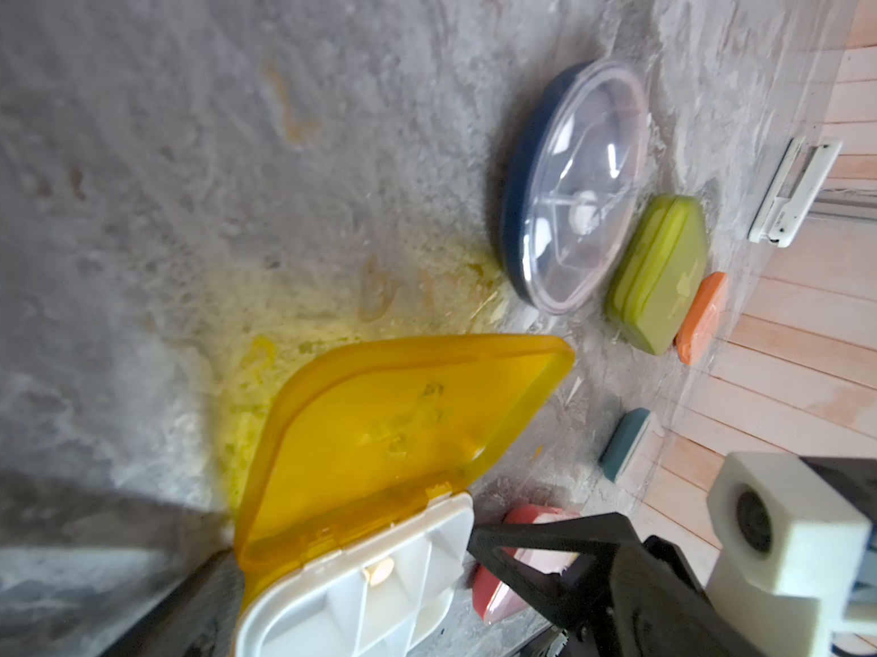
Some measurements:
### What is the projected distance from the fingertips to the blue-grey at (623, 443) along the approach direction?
Something like 7 inches.

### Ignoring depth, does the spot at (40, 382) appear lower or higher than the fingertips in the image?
In the image, the spot at (40, 382) appears higher than the fingertips.

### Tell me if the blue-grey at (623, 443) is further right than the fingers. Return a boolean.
True

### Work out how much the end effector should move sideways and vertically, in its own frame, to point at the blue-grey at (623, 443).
Move the gripper 7 inches to the right and 5 inches down.

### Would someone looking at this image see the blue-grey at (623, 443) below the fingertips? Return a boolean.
False.

